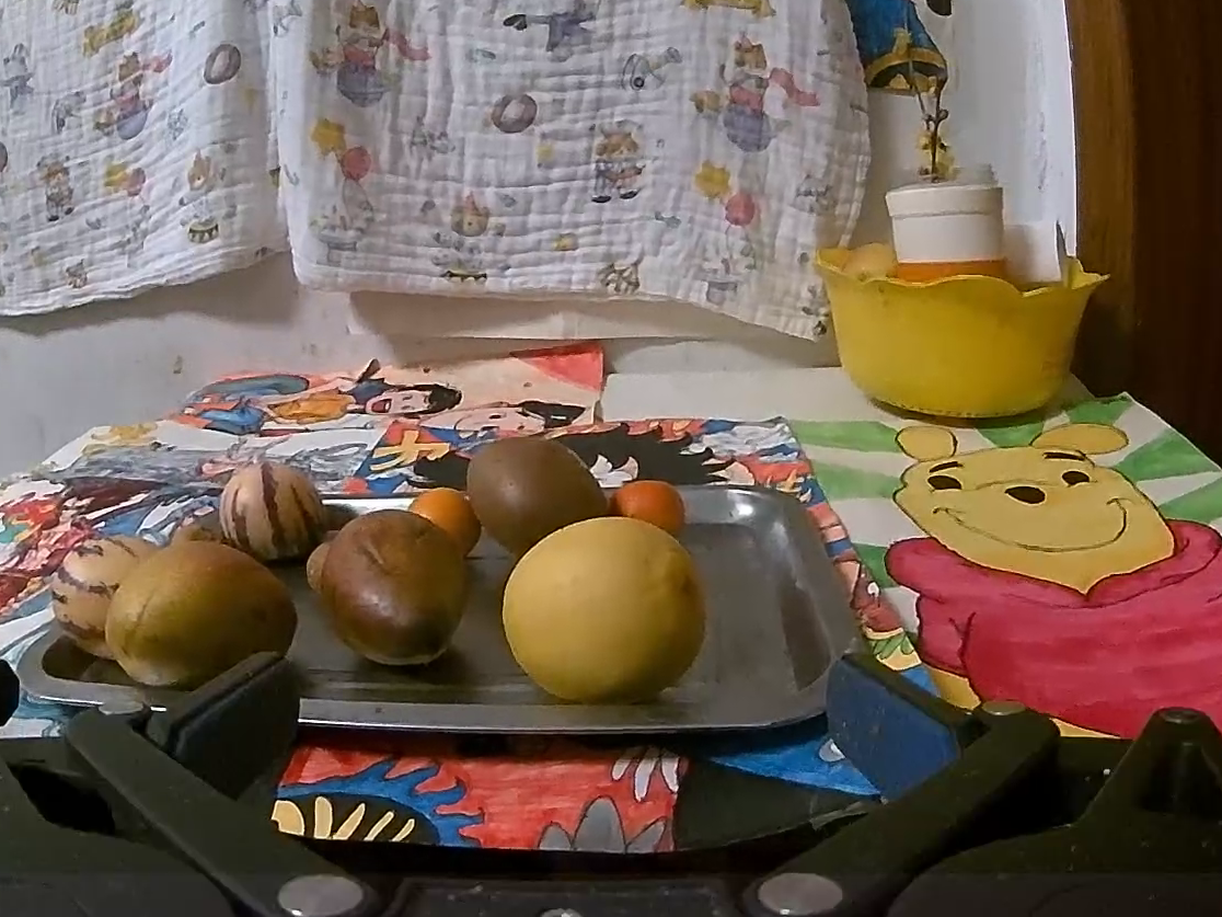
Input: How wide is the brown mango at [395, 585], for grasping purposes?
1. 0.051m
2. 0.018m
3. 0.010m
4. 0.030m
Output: 1
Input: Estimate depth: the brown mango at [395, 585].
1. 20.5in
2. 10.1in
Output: 2
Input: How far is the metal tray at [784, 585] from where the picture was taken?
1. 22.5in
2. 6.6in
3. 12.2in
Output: 3
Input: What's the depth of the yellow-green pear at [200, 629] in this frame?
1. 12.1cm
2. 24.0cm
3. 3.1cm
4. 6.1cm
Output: 2
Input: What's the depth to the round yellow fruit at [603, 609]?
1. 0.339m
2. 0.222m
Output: 2
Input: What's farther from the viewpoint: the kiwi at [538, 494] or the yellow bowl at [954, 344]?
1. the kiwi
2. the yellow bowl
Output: 2
